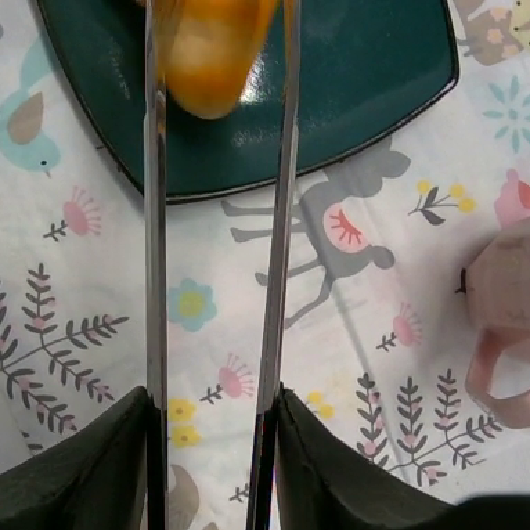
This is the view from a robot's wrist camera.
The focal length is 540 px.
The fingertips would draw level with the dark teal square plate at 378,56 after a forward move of 19.0 centimeters.
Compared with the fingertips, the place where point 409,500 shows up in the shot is lower.
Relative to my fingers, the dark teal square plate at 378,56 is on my right.
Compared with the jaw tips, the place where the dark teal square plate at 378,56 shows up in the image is higher.
